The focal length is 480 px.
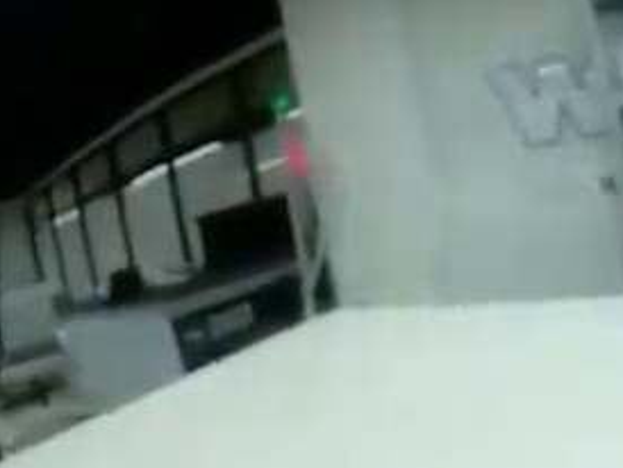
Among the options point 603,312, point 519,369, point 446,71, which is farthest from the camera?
point 446,71

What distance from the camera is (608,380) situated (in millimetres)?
418

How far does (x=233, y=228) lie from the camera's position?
127.41 inches

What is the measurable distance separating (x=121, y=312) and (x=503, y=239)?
195.2 centimetres

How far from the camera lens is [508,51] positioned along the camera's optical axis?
225.9 cm

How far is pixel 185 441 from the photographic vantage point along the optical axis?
499 mm

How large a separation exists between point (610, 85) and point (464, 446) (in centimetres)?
168.8

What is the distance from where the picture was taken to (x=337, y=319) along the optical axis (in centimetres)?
105.1

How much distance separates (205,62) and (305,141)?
153.8 cm

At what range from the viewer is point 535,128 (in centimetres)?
222.9

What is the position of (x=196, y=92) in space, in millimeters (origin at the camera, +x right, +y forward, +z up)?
(-955, 3855, 1215)

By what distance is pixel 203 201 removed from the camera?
3916mm

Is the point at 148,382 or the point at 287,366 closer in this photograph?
the point at 287,366

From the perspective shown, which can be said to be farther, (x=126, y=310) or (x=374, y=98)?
(x=374, y=98)

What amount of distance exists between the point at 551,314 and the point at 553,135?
1.79 m

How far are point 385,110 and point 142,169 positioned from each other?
2.64 m

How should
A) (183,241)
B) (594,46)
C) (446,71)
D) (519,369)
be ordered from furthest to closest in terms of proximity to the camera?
(183,241) → (446,71) → (594,46) → (519,369)

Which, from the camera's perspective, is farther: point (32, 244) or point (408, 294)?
point (32, 244)

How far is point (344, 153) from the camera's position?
102.06 inches

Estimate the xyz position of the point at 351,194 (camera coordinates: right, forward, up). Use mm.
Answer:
(214, 2593, 217)

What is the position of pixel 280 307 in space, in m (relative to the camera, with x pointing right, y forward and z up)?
(-0.162, 2.522, -0.390)

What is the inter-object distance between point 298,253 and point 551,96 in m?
1.60

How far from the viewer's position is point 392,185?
97.57 inches
